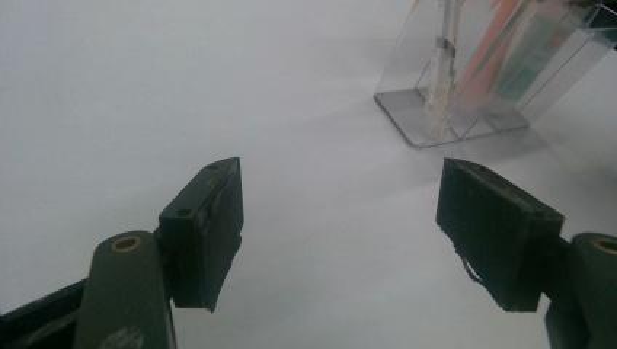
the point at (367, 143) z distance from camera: 20.7 centimetres.
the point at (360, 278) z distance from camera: 14.8 centimetres.
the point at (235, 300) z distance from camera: 13.0 centimetres.
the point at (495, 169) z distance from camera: 21.7 centimetres.
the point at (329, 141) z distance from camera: 20.0 centimetres.
